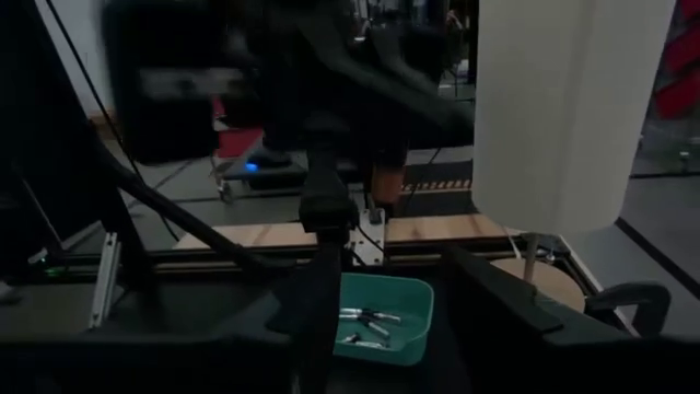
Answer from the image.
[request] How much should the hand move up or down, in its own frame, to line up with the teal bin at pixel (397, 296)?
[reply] down: 24.3cm
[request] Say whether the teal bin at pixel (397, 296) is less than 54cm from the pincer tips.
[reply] yes
